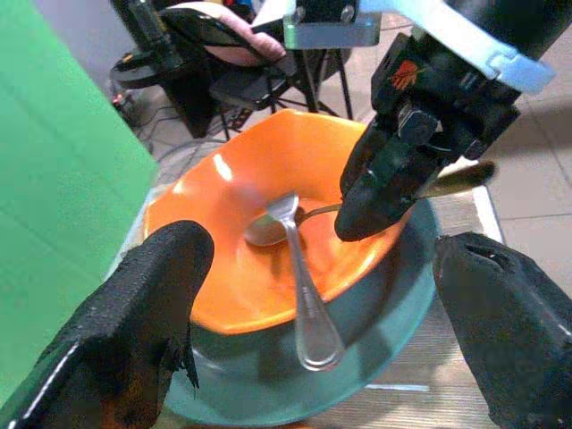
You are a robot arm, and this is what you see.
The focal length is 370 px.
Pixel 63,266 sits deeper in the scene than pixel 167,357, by 23.2 cm.
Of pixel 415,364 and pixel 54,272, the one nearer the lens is pixel 415,364.
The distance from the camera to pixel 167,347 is 7.3 cm.
